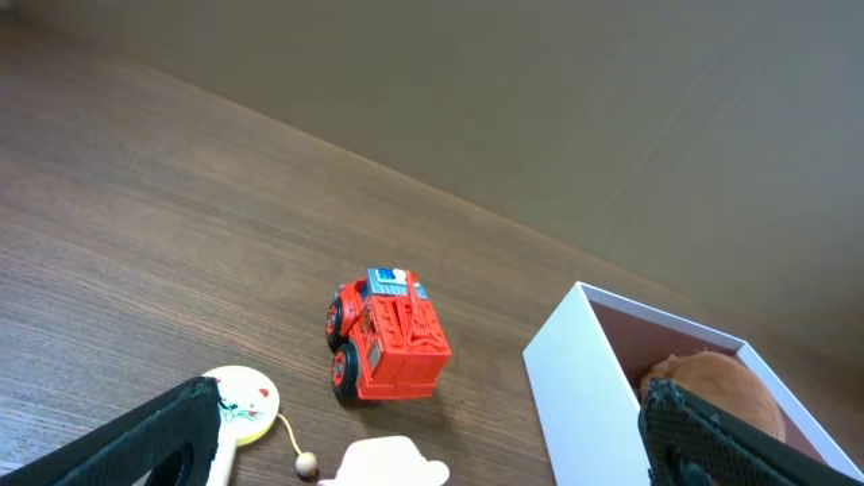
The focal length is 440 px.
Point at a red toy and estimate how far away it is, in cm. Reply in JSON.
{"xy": [385, 332], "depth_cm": 25.9}
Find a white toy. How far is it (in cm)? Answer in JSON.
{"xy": [382, 461], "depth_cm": 22.0}
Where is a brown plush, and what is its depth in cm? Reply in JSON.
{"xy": [706, 373], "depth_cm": 35.7}
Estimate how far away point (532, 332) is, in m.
0.441
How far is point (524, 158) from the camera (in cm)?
60.0
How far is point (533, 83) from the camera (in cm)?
54.5
